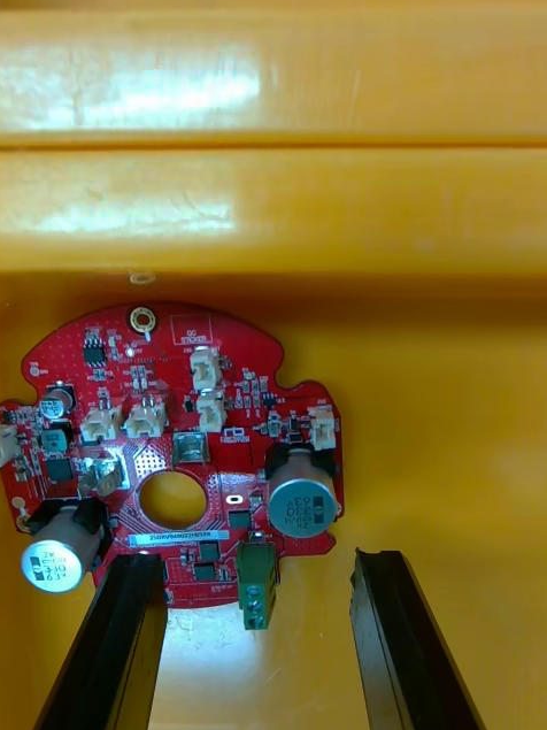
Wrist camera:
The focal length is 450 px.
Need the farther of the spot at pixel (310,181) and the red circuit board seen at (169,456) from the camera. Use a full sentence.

When the spot at pixel (310,181) and the red circuit board seen at (169,456) are compared by camera distance, the farther is the red circuit board seen at (169,456).

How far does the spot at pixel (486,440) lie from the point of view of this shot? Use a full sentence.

Judging by eye, the spot at pixel (486,440) is 12.4 centimeters from the camera.

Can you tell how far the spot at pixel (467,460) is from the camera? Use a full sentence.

The range from the camera to the spot at pixel (467,460) is 12.5 centimeters.

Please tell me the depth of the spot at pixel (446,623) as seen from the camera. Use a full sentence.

Seen from the camera, the spot at pixel (446,623) lies at a depth of 13.4 centimeters.

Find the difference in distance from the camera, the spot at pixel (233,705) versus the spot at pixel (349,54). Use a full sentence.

With the spot at pixel (349,54) set to zero depth, the spot at pixel (233,705) sits at 8.9 centimeters.

